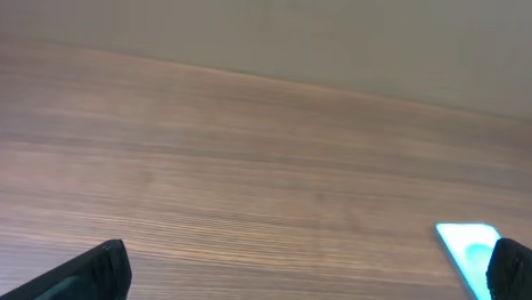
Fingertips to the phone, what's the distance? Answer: 31.8 centimetres
